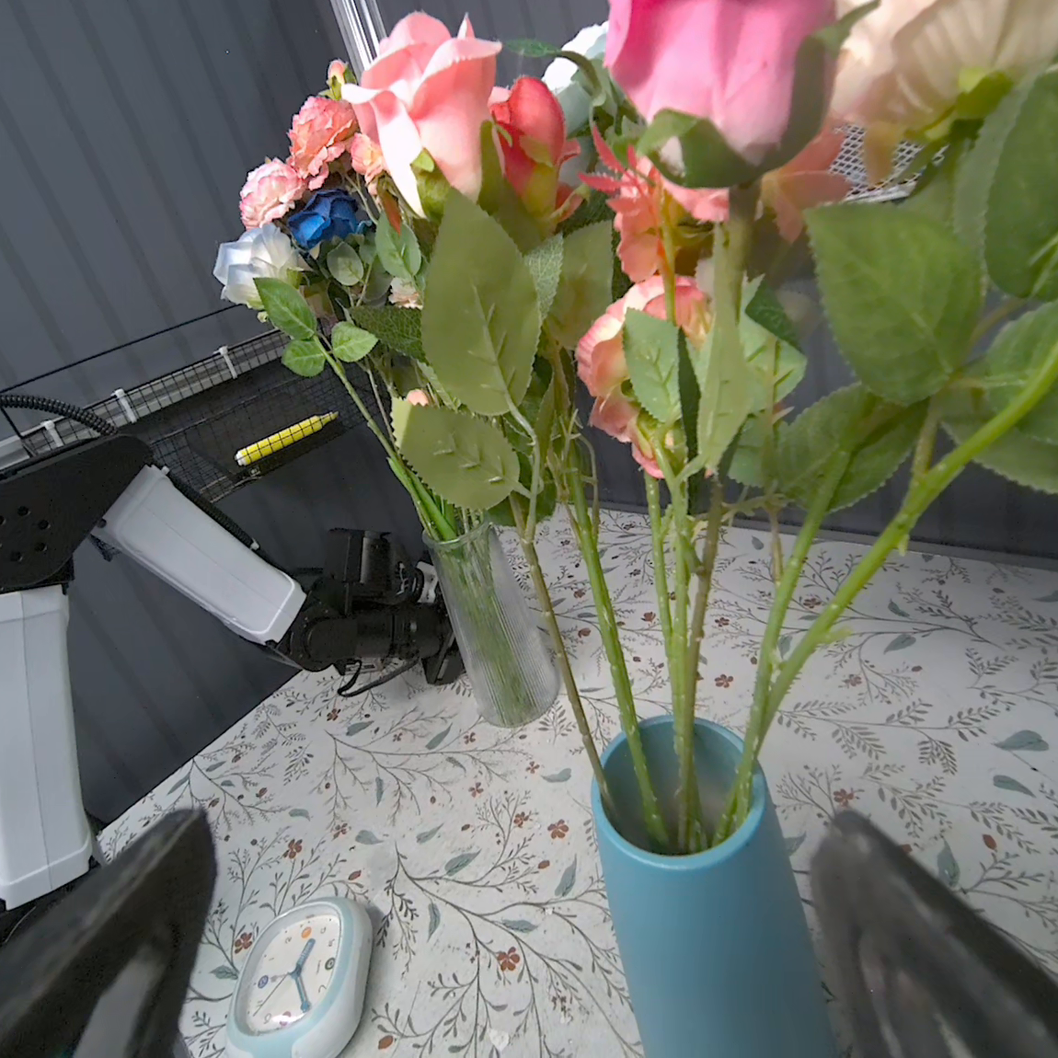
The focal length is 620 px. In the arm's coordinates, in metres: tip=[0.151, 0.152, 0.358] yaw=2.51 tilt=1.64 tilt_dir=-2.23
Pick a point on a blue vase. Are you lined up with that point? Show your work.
Blue vase: at (707, 900)
Going straight down, the gripper lands: below the picture
Gap right in the picture ≈ 0.030 m
Gap up in the picture ≈ 0.088 m
Picture right, in the arm's axes = (cos(yaw), sin(yaw)) = (cos(2.51), sin(2.51)) = (-0.807, 0.590)
Picture up, in the arm's axes = (-sin(yaw), cos(yaw)) = (-0.590, -0.807)
Move = gap right × picture right + gap up × picture up = 0.030 × (-0.807, 0.590) + 0.088 × (-0.590, -0.807) = (-0.076, -0.053) m
New position = tip + move = (0.151, 0.152) + (-0.076, -0.053) = (0.075, 0.099) m
Distance to move = √((-0.076)² + (-0.053)²) = 0.093 m
Lined up (within 0.02 m)? 0.093 ≥ 0.02, so no
